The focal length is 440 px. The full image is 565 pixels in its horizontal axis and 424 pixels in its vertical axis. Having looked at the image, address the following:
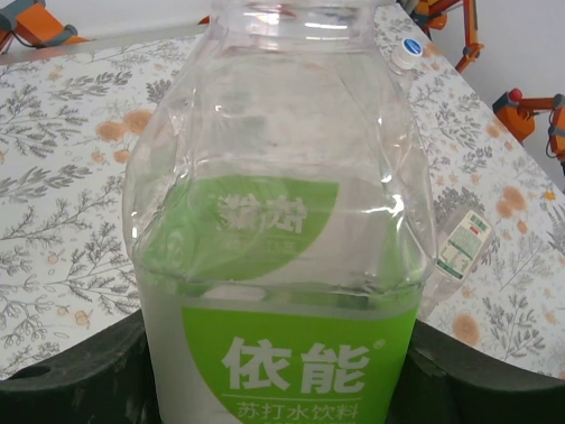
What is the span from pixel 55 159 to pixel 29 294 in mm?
157

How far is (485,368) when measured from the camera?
74 millimetres

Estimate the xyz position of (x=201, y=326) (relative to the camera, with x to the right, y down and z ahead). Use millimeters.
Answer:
(-14, 20, 76)

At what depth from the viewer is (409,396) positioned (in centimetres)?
8.3

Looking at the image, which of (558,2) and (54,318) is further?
(558,2)

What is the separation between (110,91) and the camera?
1.813ft

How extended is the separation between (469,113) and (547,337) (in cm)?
40.4

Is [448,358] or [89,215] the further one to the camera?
[89,215]

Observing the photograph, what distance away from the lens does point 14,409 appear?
47 mm

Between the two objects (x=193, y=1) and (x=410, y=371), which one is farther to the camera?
(x=193, y=1)

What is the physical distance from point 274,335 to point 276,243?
0.64 inches

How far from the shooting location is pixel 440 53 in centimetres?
87.3

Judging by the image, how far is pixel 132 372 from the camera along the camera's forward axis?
3.30 inches

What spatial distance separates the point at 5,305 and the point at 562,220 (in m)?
0.809

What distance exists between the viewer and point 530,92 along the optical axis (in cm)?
84.2

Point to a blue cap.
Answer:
[410,46]

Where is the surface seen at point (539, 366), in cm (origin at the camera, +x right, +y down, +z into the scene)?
(33.8, 20.3, 57.1)

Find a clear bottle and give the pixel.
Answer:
[276,222]

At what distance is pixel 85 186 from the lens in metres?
0.477
